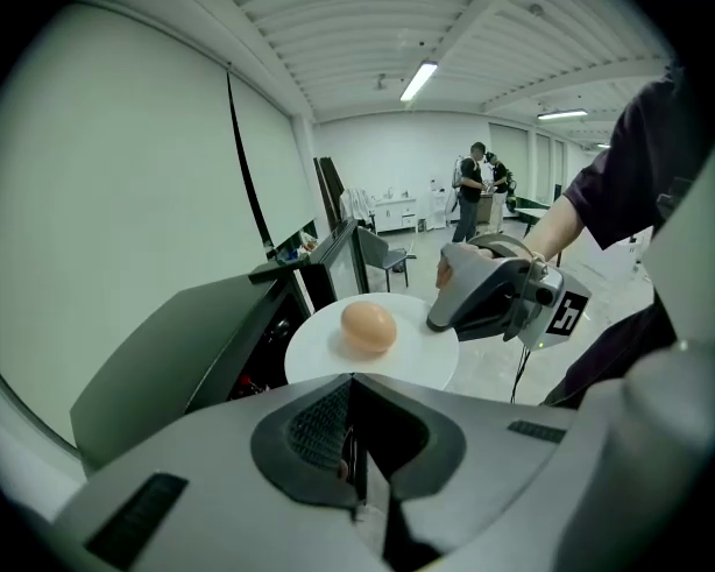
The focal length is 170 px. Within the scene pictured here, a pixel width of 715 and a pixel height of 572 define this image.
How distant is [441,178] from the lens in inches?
135.59

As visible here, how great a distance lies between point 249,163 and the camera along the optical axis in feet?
3.890

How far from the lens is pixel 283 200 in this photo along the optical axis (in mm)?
1807

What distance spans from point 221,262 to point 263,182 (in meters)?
0.976

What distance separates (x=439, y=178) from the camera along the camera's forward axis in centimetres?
344.8

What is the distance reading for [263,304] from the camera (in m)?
0.220

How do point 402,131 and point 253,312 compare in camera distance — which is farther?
point 402,131

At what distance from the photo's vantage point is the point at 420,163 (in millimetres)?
3303

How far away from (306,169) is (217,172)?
83.54 inches

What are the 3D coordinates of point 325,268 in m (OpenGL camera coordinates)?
(-0.056, 0.031, -0.304)

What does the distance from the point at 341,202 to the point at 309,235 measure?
84.2 centimetres

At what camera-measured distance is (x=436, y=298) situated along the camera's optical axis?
1.848 m

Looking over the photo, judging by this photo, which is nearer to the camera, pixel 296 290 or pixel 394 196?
pixel 296 290

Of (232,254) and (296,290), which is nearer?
(296,290)

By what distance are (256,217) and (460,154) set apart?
440.5 cm

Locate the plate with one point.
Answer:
(381, 352)

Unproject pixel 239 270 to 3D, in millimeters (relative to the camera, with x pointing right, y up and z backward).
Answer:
(-838, 110, -1107)

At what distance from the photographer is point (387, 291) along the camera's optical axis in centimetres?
208.5
